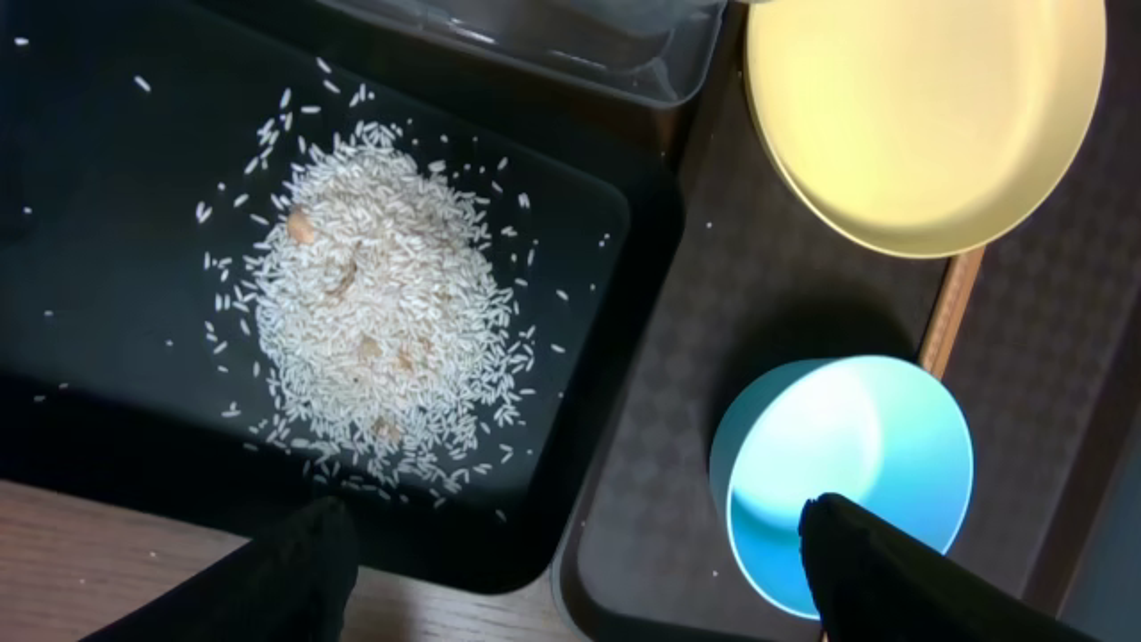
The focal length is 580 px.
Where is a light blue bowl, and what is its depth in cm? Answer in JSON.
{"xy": [845, 427], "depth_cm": 29.7}
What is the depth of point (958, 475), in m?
0.27
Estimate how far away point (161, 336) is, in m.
0.23
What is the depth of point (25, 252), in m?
0.22
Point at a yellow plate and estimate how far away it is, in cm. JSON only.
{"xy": [924, 97], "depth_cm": 28.0}
